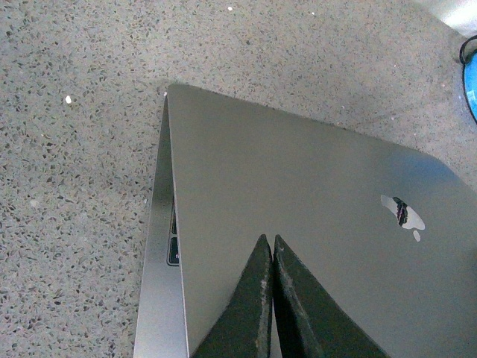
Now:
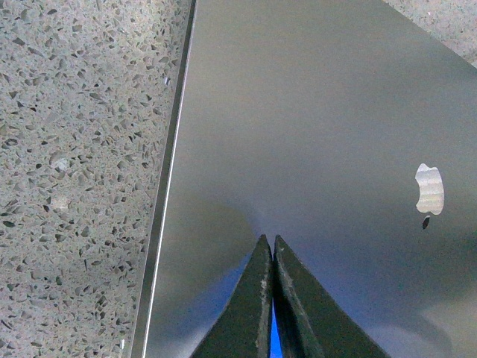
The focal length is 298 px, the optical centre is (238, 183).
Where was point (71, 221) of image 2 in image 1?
[92, 297]
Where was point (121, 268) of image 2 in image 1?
[123, 323]
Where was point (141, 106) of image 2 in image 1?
[131, 221]
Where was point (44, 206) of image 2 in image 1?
[76, 290]
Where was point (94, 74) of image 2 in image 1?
[102, 207]
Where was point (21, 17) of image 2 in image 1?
[62, 184]
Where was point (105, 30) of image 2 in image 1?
[107, 179]
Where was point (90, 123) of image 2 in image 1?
[101, 237]
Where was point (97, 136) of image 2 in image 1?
[105, 244]
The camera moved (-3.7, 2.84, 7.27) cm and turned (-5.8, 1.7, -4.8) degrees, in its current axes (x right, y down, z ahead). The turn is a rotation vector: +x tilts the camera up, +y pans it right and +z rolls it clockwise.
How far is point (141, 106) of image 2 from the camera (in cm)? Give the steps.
In image 1: (131, 221)
Lens distortion: small
With the camera's turn undone = (131, 221) rotated by (5.8, -1.7, 4.8) degrees = (120, 181)
Shift in y = 181 - 106 = 75 px
Pixels from centre = 181 - 183 = -2 px
Depth = (focal length · move down - pixels from centre · move ahead) / shift = (298 · 2.84 - (-2) · 7.27) / 75 = (846.32 - (-14.54)) / 75 = 860.86 / 75 = 11.5 cm
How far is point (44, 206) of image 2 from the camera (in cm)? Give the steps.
In image 1: (76, 290)
Lens distortion: small
With the camera's turn undone = (76, 290) rotated by (5.8, -1.7, 4.8) degrees = (62, 245)
Shift in y = 245 - 206 = 39 px
Pixels from centre = 245 - 183 = 62 px
Depth = (focal length · move down - pixels from centre · move ahead) / shift = (298 · 2.84 - 62 · 7.27) / 39 = (846.32 - 450.74) / 39 = 395.58 / 39 = 10.1 cm
